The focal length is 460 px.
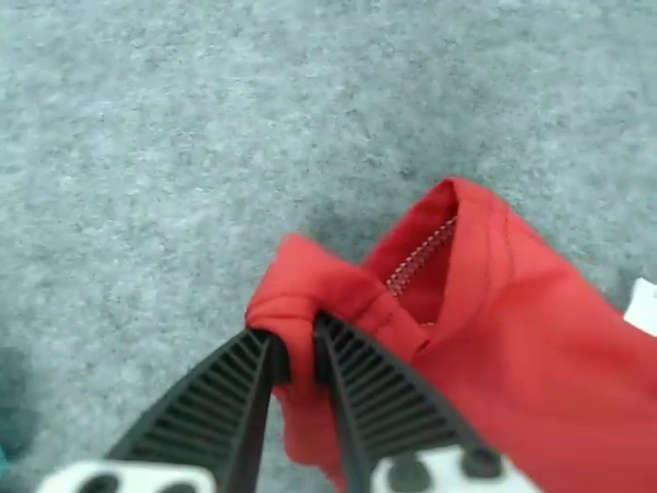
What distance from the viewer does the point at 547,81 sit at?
0.215 metres

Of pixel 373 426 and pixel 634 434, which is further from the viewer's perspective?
pixel 634 434

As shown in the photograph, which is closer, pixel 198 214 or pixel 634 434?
pixel 634 434

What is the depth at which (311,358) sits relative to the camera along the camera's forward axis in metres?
0.125

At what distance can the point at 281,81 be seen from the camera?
0.725 ft

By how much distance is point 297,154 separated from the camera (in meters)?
0.209

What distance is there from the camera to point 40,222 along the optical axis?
0.203m

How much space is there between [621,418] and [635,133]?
0.123 m

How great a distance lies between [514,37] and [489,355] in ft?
0.505

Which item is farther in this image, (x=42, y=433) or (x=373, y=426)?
(x=42, y=433)

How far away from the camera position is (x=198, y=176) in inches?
8.17

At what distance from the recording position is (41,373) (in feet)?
0.601

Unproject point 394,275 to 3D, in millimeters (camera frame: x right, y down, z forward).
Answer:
(25, 10, 172)

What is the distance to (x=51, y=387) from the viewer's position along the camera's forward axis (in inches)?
7.14

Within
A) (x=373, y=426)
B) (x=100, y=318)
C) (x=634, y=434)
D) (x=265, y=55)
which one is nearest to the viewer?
(x=373, y=426)

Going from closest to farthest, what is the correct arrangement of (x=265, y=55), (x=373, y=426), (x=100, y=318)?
(x=373, y=426)
(x=100, y=318)
(x=265, y=55)

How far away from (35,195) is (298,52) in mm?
137

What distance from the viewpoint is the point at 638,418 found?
0.163 metres

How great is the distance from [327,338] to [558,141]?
152 mm

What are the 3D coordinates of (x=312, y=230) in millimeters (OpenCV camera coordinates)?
(-6, -7, 198)

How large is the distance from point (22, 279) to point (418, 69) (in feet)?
0.653

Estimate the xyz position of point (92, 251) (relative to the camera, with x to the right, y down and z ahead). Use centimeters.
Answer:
(-10.0, 0.1, 19.8)

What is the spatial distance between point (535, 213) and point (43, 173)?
21.7 centimetres
